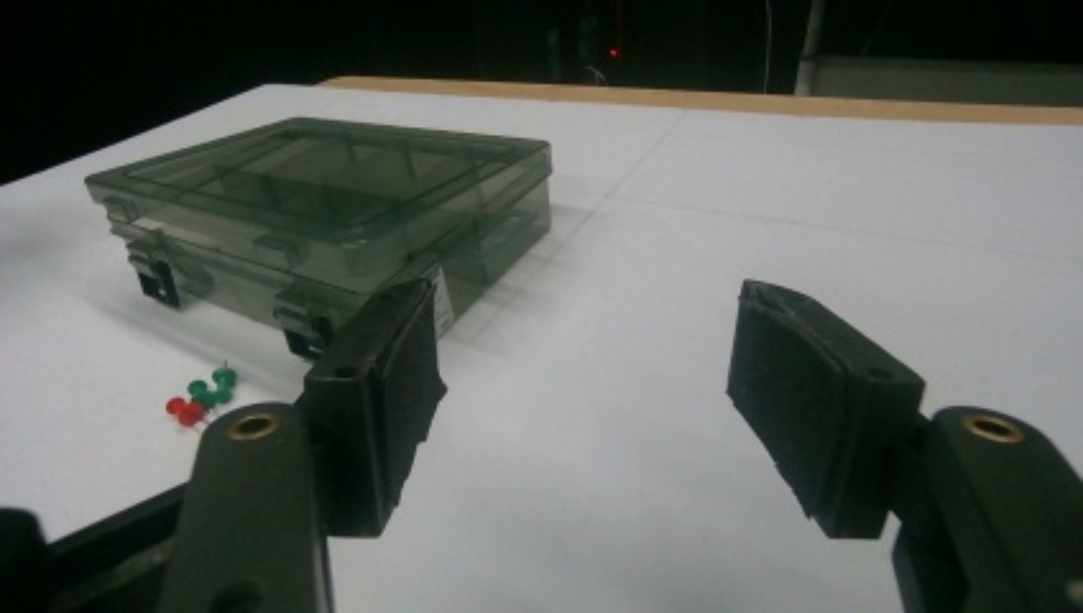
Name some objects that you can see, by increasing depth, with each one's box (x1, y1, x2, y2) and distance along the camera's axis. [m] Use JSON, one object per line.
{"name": "red push pin", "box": [166, 398, 204, 427], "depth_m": 0.208}
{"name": "green push pin", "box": [186, 381, 217, 409], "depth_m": 0.217}
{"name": "green push pin", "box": [212, 363, 238, 404], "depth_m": 0.223}

